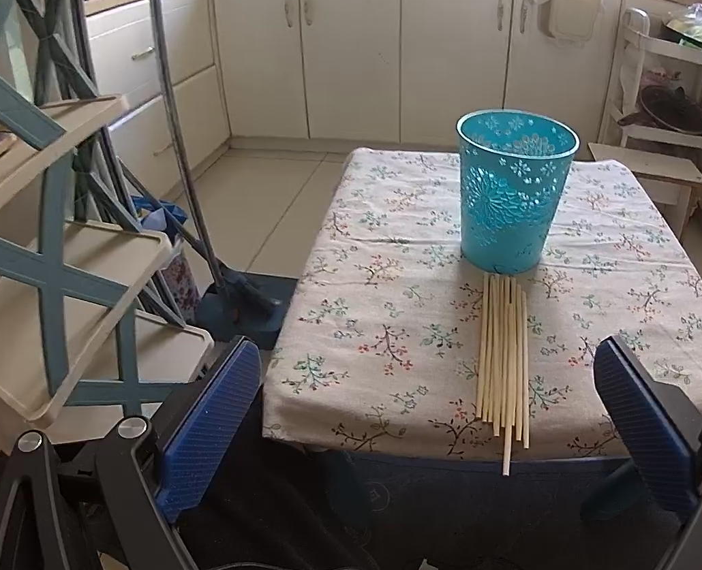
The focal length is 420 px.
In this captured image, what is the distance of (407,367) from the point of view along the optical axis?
0.39 meters

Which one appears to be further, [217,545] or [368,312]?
[368,312]

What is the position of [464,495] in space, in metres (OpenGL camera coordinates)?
(0.184, -0.385, -0.670)

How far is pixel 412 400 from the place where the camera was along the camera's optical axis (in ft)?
1.18

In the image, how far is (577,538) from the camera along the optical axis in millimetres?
559

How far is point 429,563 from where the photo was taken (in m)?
0.58

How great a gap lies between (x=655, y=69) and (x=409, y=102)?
35.66 inches

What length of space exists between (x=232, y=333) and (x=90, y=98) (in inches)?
27.16

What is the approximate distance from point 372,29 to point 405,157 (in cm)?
86.3

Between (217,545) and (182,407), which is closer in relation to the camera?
(182,407)

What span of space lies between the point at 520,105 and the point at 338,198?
3.413ft

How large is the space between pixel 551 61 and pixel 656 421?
1448 mm

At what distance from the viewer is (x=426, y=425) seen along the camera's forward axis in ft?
1.12

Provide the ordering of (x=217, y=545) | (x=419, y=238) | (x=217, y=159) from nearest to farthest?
(x=217, y=545) → (x=419, y=238) → (x=217, y=159)

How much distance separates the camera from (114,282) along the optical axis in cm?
36.1

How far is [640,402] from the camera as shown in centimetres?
7.9

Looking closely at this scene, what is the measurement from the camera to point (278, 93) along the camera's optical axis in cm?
152.0

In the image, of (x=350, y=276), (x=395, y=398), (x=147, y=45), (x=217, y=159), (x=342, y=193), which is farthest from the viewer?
(x=217, y=159)

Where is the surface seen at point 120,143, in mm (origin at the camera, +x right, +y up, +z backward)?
(-730, 397, -1108)

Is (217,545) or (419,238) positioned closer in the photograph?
(217,545)

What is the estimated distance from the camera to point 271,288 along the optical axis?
43.29 inches

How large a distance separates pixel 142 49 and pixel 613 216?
136.8 cm

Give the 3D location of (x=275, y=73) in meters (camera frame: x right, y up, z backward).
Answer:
(-0.321, 0.796, -1.464)
